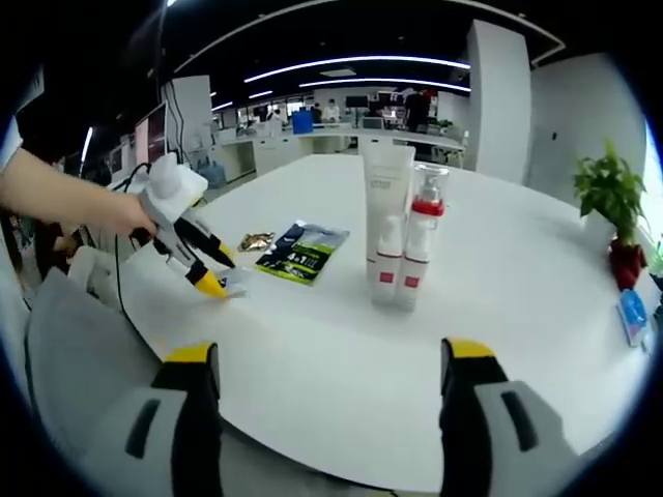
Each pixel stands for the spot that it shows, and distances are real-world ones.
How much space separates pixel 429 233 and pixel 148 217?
0.33 meters

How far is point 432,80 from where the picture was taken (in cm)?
367.3

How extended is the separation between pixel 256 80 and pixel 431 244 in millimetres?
5897

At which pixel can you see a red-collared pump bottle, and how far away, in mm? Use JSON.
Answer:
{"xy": [423, 243], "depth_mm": 204}

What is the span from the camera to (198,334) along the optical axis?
9.05 inches

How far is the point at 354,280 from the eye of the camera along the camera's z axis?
310 mm

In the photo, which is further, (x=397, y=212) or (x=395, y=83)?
(x=395, y=83)

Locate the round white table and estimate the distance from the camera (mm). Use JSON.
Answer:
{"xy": [497, 311], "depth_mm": 228}

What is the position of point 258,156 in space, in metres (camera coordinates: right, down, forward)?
(-1.021, -1.302, 2.823)

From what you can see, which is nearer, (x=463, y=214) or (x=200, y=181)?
(x=200, y=181)

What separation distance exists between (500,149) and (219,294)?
2.86 metres

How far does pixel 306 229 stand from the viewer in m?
0.44

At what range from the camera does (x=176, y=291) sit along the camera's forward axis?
29.6 cm

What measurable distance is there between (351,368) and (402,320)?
8.7 centimetres

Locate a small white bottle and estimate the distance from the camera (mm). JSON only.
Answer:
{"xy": [384, 271], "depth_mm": 232}

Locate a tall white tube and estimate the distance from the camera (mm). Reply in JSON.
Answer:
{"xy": [385, 207], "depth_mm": 243}

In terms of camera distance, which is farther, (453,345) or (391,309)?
(391,309)

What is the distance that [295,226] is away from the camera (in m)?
0.45

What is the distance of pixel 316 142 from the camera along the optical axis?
293.8 cm

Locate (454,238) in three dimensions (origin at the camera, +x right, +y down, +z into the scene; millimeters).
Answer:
(251, -17, 385)

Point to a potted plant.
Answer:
(620, 202)

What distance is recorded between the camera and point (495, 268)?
0.987 feet
